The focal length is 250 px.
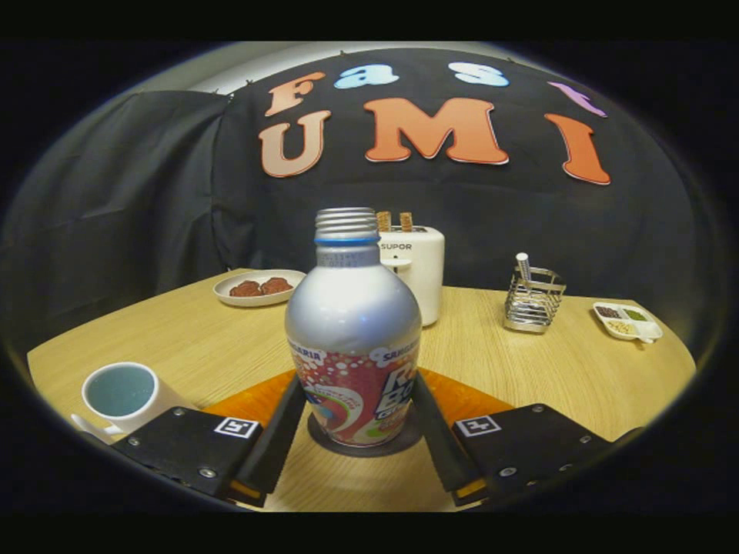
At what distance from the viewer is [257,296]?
0.437 metres

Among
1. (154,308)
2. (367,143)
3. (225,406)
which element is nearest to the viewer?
(225,406)

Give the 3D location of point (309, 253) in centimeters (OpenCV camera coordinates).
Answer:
(-19.0, -8.7, 78.9)

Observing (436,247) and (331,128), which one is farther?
(331,128)

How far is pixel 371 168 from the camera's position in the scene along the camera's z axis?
0.626m

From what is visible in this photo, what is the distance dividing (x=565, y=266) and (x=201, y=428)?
0.754 metres

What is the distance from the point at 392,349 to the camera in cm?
10.1

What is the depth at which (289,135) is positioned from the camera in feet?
2.153

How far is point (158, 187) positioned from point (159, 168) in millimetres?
87

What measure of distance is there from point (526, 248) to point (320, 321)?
63.2 cm

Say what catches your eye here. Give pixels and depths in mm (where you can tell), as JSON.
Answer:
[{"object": "orange mat", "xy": [241, 405], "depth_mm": 90}, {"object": "dark round coaster", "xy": [322, 439]}, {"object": "small divided dish", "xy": [626, 322]}, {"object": "white toaster", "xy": [419, 269], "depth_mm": 332}, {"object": "white cup", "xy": [122, 394]}, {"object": "wooden table", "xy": [198, 338], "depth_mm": 332}]

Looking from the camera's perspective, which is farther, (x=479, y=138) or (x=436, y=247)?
(x=479, y=138)

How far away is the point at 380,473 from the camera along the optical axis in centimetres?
13.4

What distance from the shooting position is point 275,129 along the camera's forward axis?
66.1cm

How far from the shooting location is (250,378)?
0.249m

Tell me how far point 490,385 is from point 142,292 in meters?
1.008

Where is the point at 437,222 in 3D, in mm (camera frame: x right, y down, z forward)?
(177, -161, 621)

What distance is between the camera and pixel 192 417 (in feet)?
0.209
